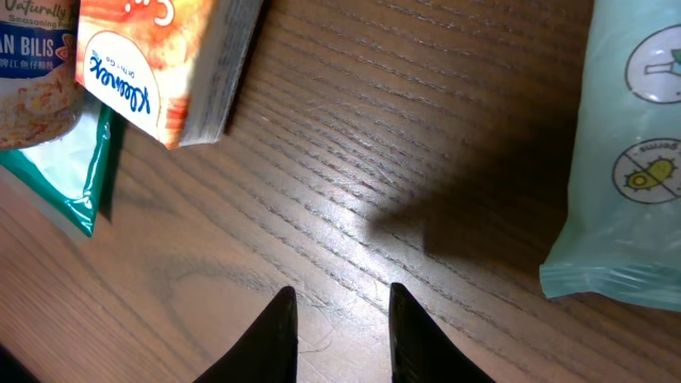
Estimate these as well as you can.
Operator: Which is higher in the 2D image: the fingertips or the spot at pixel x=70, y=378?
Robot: The fingertips are higher in the 2D image.
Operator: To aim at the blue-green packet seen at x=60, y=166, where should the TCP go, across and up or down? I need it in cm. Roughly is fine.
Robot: 13 centimetres to the left and 2 centimetres up, roughly.
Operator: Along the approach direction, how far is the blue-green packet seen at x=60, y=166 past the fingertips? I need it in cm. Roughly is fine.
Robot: It's 8 centimetres.
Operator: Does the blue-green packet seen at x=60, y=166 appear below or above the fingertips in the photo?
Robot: The blue-green packet seen at x=60, y=166 appears above the fingertips in the photo.
